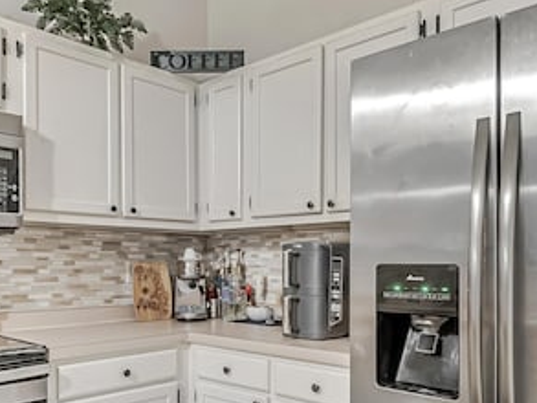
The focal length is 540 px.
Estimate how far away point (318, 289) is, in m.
2.023
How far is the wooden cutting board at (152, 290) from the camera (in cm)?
270.3
